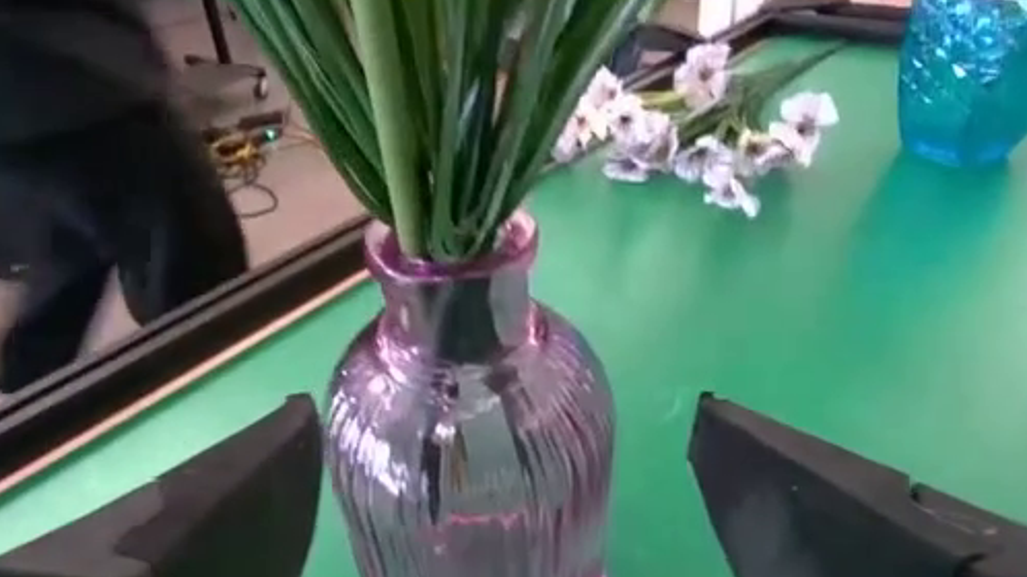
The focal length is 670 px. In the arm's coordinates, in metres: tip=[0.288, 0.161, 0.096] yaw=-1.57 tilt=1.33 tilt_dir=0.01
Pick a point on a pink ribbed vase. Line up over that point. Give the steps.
Pink ribbed vase: pixel (469, 489)
Going straight down, the gripper lands at: (515, 489)
Error right in the picture ~ -0.008 m
Error up in the picture ~ 0.000 m
Picture right, in the arm's axes = (cos(yaw), sin(yaw)) = (cos(-1.57), sin(-1.57)) = (0.001, -1.000)
Picture up, in the arm's axes = (-sin(yaw), cos(yaw)) = (1.000, 0.001)
Move = error right * picture right + error up * picture up = -0.008 * (0.001, -1.000) + 0.000 * (1.000, 0.001) = (0.000, 0.008) m
New position = tip + move = (0.288, 0.161) + (0.000, 0.008) = (0.288, 0.169) m
Length of the move = sqrt(0.000**2 + 0.008**2) = 0.008 m
Lined up already (within 0.02 m)? 0.008 < 0.02, so yes
